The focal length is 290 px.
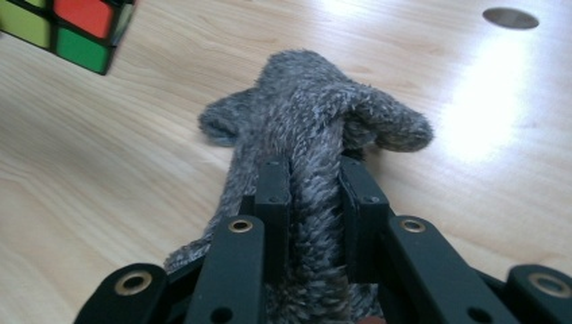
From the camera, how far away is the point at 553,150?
0.179m

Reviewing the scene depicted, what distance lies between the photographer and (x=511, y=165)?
6.74 inches

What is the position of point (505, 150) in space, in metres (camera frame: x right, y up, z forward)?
(0.136, 0.008, 0.179)

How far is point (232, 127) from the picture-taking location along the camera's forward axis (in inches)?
7.14

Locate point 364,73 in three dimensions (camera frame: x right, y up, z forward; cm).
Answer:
(6.4, 7.1, 23.2)

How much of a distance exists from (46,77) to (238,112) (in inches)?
7.03

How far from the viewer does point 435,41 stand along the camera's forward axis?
0.265 m

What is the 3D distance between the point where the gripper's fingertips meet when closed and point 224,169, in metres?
0.075

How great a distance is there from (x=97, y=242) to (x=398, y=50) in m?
0.261

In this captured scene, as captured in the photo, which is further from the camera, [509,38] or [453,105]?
[509,38]

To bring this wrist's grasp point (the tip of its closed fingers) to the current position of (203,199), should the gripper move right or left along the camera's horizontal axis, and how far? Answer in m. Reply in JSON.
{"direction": "left", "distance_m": 0.053}

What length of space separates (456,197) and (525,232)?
34 mm

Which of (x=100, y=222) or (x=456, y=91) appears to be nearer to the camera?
(x=100, y=222)

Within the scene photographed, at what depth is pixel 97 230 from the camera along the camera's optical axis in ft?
0.488

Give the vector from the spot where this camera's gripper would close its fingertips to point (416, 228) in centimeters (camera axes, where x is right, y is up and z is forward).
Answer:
(2.3, -0.8, -4.2)

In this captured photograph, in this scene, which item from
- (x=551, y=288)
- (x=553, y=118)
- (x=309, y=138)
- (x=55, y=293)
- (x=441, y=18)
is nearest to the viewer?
(x=551, y=288)

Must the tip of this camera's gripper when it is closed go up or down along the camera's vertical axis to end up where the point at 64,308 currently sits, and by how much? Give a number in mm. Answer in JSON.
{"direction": "down", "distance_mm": 54}

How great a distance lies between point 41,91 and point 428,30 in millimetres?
338

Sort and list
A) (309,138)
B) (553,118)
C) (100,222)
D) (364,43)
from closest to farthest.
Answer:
(309,138) < (100,222) < (553,118) < (364,43)

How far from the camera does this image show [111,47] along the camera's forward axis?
0.109 m

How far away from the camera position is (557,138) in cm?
18.5

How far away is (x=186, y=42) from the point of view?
0.270m

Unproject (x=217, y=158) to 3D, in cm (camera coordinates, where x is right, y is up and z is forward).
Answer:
(-4.1, 0.3, 17.8)

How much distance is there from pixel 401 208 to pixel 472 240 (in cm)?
3.6

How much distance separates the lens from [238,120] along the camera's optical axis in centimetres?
18.0

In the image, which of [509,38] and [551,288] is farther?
[509,38]
